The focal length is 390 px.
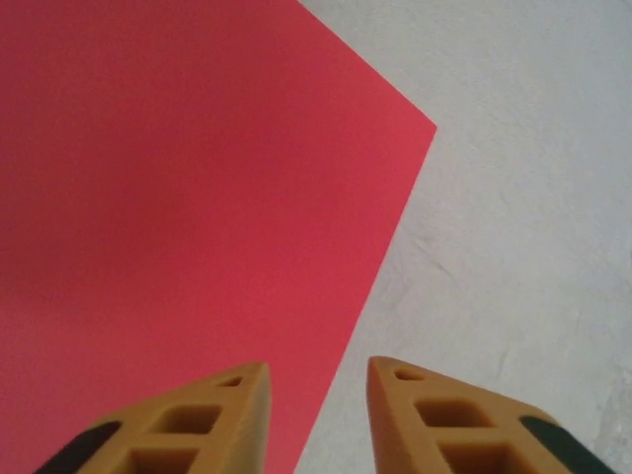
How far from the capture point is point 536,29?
0.706 ft

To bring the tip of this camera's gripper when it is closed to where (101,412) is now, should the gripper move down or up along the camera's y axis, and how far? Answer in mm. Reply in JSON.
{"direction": "down", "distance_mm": 20}

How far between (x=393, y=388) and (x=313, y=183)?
0.09 metres

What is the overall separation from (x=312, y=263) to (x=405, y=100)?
0.277 ft

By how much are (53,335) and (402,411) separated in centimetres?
10.1

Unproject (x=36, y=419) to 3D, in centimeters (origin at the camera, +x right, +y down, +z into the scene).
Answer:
(-7.9, 5.3, 10.9)

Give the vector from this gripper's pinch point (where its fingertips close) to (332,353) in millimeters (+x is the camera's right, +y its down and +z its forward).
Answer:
(7, 14, 62)

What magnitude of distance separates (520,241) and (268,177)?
15.4 centimetres

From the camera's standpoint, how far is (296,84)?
0.14m

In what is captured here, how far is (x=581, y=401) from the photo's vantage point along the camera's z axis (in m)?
0.25

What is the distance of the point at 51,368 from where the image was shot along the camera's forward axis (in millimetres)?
111

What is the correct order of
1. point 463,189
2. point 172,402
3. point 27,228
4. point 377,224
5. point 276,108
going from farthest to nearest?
point 463,189 → point 377,224 → point 276,108 → point 27,228 → point 172,402

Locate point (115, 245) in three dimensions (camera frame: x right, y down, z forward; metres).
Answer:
(-0.060, 0.003, 0.117)

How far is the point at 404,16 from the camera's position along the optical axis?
0.17 meters

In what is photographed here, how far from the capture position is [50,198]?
10.9cm

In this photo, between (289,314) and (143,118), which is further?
(289,314)

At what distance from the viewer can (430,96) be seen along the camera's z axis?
0.18 m

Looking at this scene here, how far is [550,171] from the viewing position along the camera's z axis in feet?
0.74

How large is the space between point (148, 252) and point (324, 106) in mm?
85

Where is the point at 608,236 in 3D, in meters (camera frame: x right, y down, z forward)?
(0.202, 0.001, 0.260)

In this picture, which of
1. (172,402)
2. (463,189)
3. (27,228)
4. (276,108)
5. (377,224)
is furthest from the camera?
(463,189)

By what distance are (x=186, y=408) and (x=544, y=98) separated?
244 mm

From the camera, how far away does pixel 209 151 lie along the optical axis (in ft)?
0.43

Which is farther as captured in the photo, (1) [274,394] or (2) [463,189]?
(2) [463,189]

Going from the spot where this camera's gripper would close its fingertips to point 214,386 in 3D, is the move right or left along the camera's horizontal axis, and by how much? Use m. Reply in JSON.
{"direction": "left", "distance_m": 0.020}

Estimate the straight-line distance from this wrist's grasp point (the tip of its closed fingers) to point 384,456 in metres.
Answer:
0.03

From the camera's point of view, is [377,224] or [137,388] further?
[377,224]
